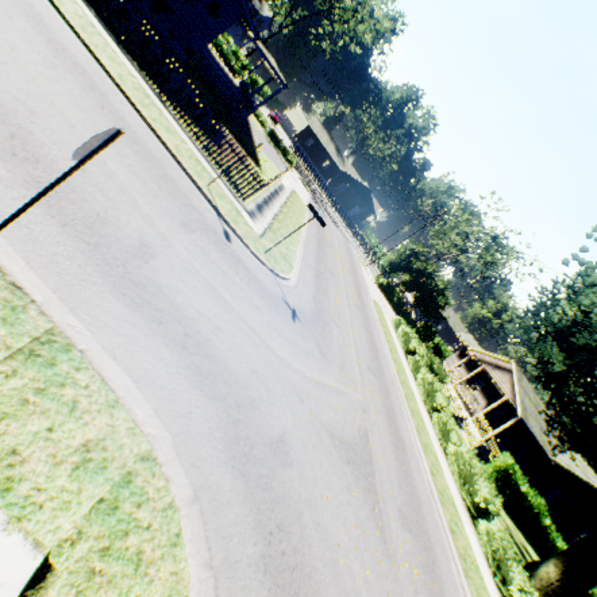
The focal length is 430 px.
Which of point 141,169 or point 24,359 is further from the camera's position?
point 141,169

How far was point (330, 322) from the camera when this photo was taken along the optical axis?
18350 mm

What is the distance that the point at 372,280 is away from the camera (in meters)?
47.2

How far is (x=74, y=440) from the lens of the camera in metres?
4.87

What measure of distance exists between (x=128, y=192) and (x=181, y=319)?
10.6 ft

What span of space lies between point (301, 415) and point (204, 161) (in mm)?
10196

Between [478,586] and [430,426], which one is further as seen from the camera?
[430,426]

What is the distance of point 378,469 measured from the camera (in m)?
12.7

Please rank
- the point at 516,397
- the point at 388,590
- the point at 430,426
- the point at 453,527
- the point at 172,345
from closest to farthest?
the point at 172,345
the point at 388,590
the point at 453,527
the point at 430,426
the point at 516,397

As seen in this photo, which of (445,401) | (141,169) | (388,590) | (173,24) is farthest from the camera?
(445,401)

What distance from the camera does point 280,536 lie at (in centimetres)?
703

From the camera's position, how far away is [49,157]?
24.9 ft

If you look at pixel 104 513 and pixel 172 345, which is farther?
pixel 172 345

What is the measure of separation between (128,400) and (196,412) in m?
1.40

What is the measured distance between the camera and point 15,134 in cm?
715

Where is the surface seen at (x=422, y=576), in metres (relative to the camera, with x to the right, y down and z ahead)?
(2.99, 6.52, 10.89)

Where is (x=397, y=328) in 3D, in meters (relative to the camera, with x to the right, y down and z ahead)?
(8.57, 2.44, 36.80)

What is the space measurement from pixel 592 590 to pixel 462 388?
16835 millimetres

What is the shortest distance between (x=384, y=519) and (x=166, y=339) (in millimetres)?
7152

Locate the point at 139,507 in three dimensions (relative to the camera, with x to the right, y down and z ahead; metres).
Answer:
(-1.67, 2.19, 5.09)

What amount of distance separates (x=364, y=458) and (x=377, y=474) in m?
0.66

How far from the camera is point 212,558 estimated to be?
5.67 meters

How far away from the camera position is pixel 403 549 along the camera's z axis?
10850 millimetres
